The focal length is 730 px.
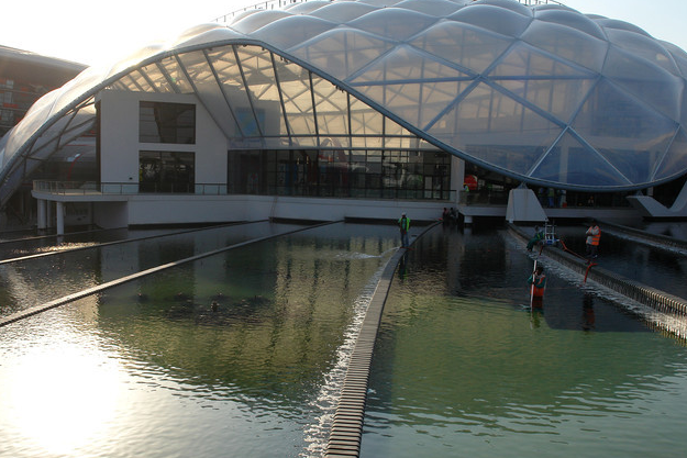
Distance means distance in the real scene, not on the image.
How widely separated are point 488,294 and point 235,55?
2429 cm

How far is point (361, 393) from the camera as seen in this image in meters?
9.58

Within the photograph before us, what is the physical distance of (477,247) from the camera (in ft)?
90.5

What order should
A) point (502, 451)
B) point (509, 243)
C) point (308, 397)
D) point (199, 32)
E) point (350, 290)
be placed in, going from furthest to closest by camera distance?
point (199, 32), point (509, 243), point (350, 290), point (308, 397), point (502, 451)

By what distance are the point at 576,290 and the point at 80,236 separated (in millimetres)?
22888

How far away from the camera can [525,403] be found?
9.90 metres

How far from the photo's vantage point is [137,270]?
21714 mm

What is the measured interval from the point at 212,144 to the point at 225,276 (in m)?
23.8

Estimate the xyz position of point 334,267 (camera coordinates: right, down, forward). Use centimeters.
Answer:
(-28, 118, 2233)

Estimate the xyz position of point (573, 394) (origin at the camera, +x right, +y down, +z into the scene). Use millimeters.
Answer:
(3207, 2326, 10384)

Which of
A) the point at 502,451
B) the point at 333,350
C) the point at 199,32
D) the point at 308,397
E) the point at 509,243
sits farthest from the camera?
the point at 199,32

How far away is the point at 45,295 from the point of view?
56.8ft

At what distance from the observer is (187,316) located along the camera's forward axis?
590 inches

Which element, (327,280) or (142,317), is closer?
(142,317)

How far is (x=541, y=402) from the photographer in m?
9.96

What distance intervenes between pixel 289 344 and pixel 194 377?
2434 mm

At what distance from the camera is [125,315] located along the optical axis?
15017 millimetres

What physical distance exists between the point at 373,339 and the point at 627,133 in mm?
27056

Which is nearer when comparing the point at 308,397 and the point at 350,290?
the point at 308,397

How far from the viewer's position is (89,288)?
721 inches

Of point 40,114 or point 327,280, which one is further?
point 40,114

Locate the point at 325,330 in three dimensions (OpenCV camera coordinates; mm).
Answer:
(-342, 1941, 13963)

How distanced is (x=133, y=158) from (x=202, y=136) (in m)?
4.46
